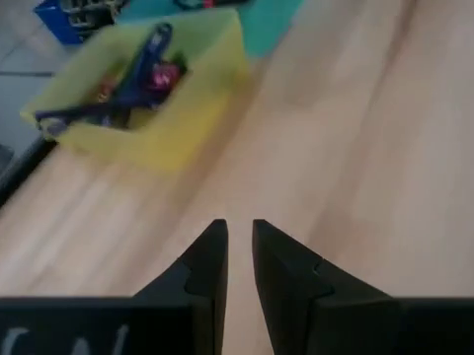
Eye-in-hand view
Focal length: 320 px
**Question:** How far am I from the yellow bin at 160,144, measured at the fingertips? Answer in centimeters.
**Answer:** The gap is 19.7 cm.

